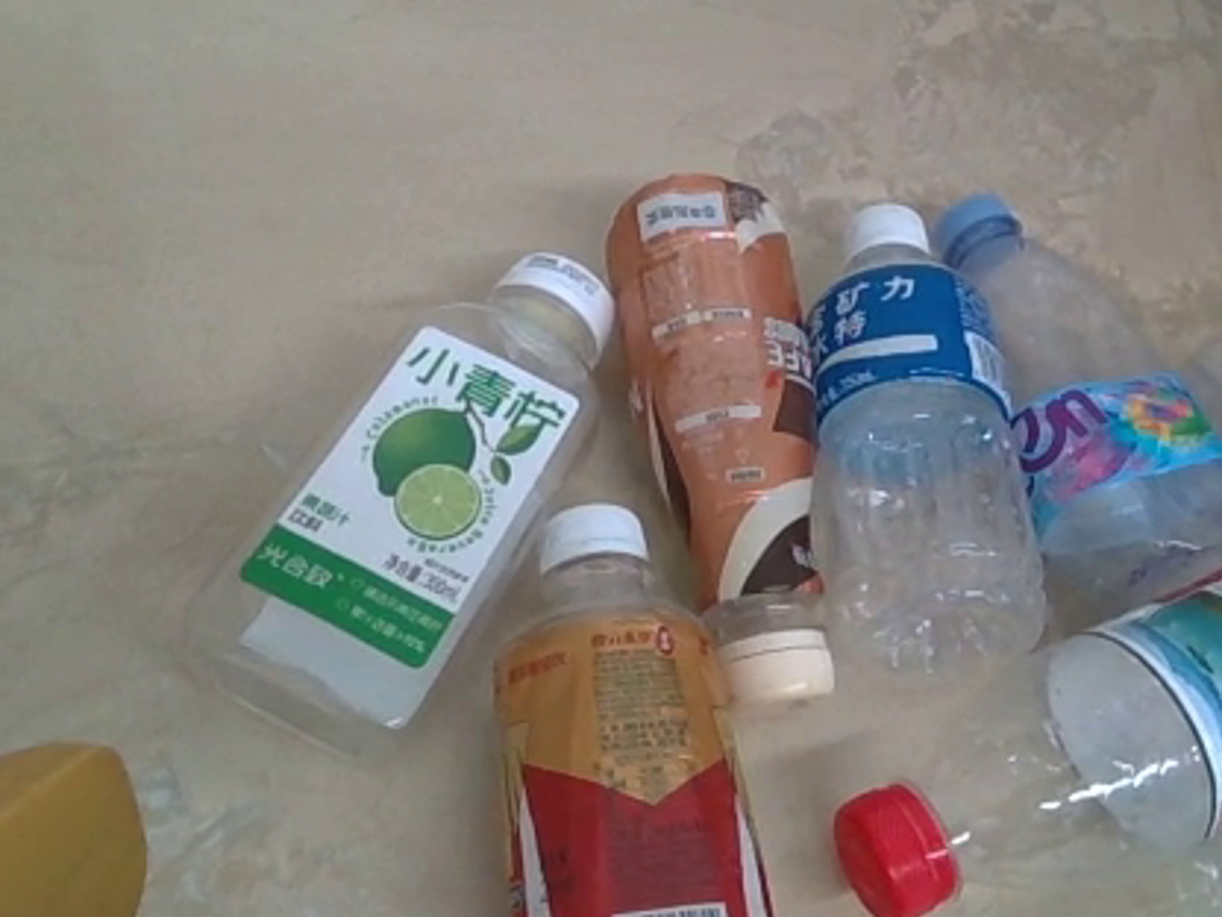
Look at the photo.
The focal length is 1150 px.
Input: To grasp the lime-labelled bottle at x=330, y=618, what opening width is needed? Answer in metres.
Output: 0.060 m
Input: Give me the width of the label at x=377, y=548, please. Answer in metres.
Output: 0.054 m
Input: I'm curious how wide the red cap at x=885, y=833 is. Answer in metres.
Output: 0.028 m
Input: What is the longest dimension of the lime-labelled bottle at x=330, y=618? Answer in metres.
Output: 0.156 m
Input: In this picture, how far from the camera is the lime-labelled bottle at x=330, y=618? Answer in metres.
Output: 0.280 m
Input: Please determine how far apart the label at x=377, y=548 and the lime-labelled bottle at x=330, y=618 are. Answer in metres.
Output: 0.022 m
